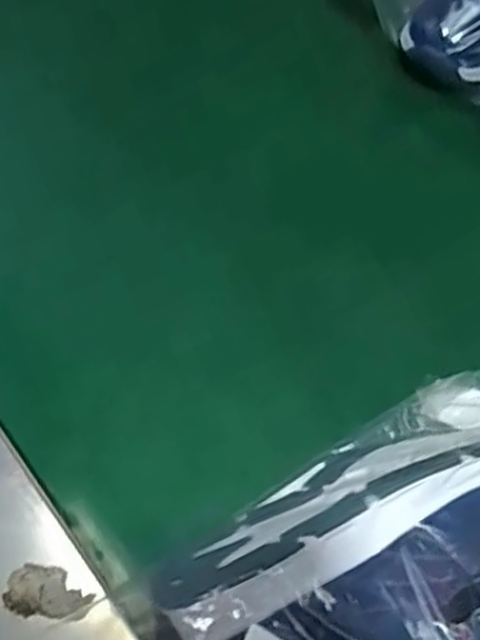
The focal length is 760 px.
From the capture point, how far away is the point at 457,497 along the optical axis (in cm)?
34.5

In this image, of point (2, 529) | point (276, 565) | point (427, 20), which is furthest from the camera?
point (427, 20)

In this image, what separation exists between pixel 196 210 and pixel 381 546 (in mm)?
501

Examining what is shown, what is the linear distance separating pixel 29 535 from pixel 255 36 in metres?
0.499

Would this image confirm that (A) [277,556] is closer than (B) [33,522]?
Yes

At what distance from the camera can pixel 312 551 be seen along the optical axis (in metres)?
0.313

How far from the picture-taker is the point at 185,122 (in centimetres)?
71.8

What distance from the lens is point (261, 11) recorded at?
676mm

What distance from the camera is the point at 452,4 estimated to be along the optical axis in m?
0.579

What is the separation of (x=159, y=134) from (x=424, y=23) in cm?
25.5

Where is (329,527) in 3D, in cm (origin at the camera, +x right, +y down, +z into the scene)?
(3.7, 8.9, 32.7)

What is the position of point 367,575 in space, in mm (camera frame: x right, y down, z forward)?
(53, 109, 324)

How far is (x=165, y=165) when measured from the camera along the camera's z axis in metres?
0.743

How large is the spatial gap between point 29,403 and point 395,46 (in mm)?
508

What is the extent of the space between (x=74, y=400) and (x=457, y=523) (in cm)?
56.2

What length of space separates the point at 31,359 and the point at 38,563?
18.38 inches

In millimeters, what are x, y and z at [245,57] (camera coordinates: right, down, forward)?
(3, -234, 695)

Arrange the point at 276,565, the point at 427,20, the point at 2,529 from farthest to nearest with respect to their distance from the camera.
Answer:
1. the point at 427,20
2. the point at 2,529
3. the point at 276,565

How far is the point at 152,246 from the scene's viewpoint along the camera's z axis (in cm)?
79.7

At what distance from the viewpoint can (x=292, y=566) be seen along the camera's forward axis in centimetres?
30.7

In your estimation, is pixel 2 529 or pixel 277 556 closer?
pixel 277 556

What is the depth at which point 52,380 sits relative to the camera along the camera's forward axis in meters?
0.818
